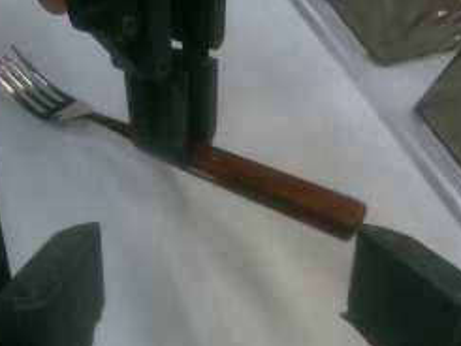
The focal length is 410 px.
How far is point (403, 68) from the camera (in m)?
0.27
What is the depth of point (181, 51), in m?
0.16
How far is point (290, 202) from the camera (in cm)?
15.4
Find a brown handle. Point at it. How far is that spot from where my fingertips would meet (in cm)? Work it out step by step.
Where the fingertips would meet: at (221, 246), depth ≈ 11.2 cm
Brown handle: at (315, 205), depth ≈ 15.1 cm
Forward = object depth - fingertip depth = 15.1 - 11.2 = 3.9 cm
Right of the fingertips ≈ 3.8 cm
Down from the fingertips ≈ -1.3 cm
Total distance = sqrt(forward^2 + right^2 + down^2) = sqrt(3.9^2 + 3.8^2 + (-1.3)^2) = 5.6 cm
